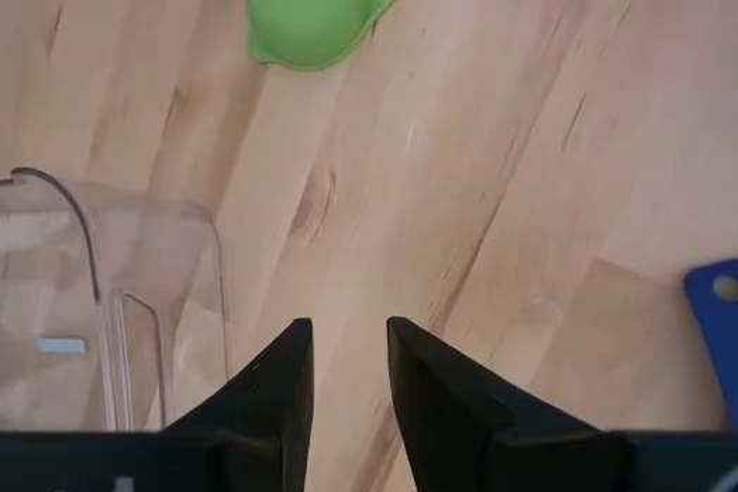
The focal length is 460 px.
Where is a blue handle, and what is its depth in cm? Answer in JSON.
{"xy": [727, 336], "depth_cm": 18.2}
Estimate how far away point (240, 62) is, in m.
0.24
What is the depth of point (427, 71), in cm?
21.7
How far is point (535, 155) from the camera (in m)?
0.21
